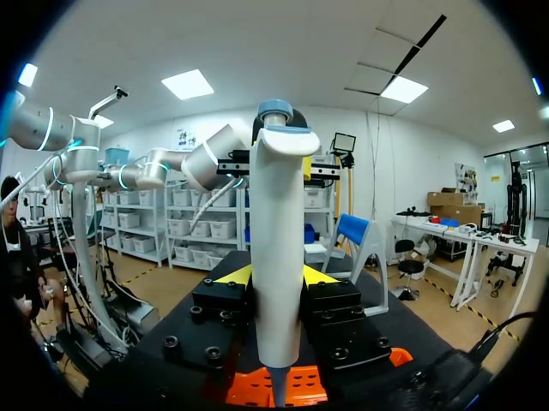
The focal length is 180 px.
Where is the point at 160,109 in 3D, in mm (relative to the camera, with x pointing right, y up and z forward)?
(-2072, 1606, 2399)

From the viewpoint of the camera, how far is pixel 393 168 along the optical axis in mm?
2654

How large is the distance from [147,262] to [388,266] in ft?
12.981

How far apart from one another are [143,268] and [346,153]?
3412 millimetres

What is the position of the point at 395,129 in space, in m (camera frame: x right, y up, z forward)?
(2.150, 1.298, 2.648)

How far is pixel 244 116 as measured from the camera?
276.2 centimetres

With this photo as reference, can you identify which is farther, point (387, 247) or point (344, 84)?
point (387, 247)

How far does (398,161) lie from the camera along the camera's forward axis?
2.649m

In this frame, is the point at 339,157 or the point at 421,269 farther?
the point at 339,157

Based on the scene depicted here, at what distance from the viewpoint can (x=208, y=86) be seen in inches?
78.71

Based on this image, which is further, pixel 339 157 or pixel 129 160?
pixel 129 160

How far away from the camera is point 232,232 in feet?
7.883

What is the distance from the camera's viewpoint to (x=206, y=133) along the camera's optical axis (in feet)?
9.172

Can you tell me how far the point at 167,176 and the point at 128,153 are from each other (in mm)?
1596

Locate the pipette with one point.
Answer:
(276, 215)

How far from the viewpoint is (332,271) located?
742 mm

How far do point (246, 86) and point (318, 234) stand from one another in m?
2.254

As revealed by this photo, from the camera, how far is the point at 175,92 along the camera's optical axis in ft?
6.508
